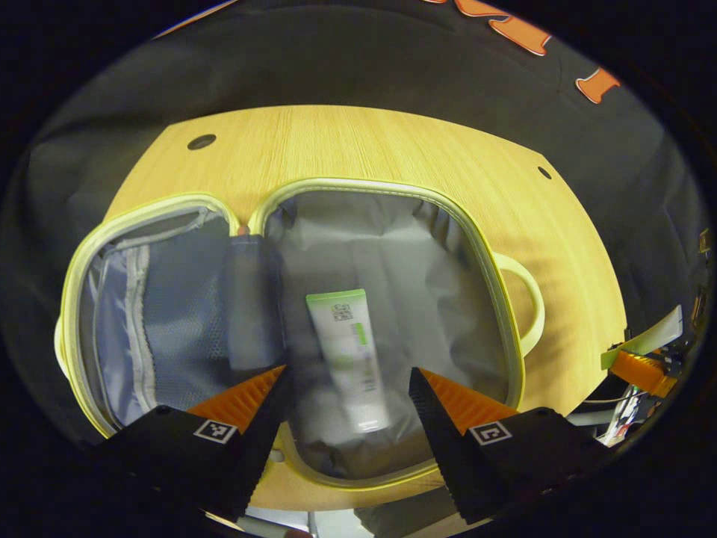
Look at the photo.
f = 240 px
The distance from the camera to the spot at pixel [370, 255] minus the distance to the dark grey bottle at [249, 299] comes out to 10.4cm.
The z-distance from the camera to the spot at pixel [258, 141] is 34.5cm.
When the spot at pixel [176, 326] and the spot at pixel [298, 108] are compared by distance to the camera, the closer is the spot at pixel [176, 326].
Between the spot at pixel [227, 165] and the spot at pixel [334, 435], the more distant from the lens is the spot at pixel [227, 165].
From the viewpoint of this photo, the spot at pixel [364, 165] is 36.2cm away.
